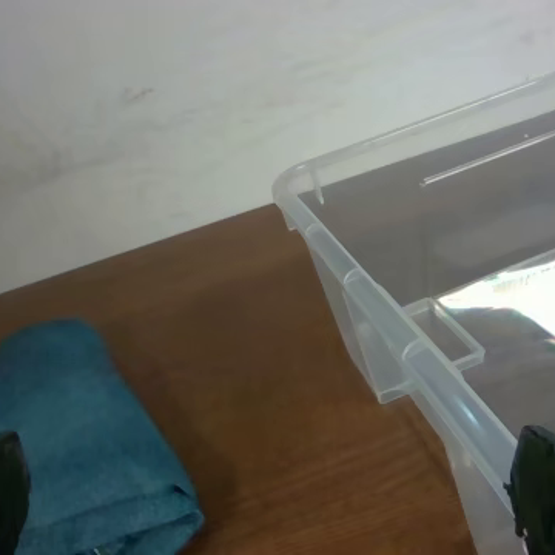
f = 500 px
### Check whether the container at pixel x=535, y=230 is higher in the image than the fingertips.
yes

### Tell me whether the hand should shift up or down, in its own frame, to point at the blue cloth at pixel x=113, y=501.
down

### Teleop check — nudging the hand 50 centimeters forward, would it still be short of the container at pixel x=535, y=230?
no

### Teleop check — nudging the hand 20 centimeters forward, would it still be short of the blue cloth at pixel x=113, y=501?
no

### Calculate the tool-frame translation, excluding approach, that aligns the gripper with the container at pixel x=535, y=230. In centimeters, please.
19.3 centimeters to the right, then 5.8 centimeters down

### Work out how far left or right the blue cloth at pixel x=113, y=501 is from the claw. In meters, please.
0.081 meters to the left

